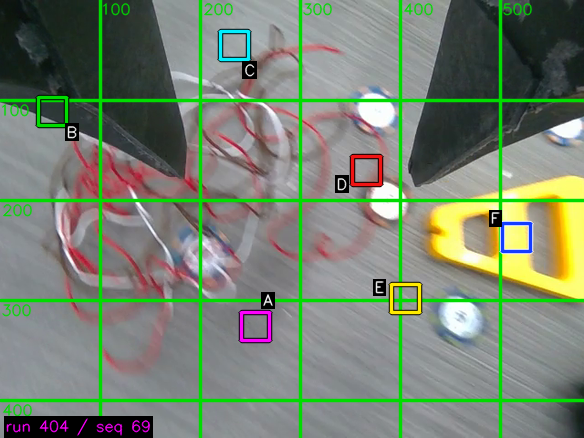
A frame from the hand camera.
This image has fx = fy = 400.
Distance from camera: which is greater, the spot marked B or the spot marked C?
The spot marked C
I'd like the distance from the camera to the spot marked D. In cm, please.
30.1 cm
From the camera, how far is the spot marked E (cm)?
28.6 cm
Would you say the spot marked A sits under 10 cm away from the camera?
No
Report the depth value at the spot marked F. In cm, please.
28.7 cm
